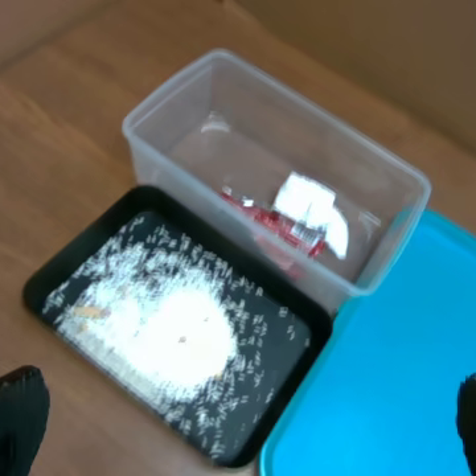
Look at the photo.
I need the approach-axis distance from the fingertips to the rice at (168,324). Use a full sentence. Only counting the approach direction, the rice at (168,324) is forward of the fingertip plane by 11.9 in.
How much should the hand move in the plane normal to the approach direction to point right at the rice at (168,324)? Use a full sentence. The gripper should go 3.7 in to the left and 8.3 in down.
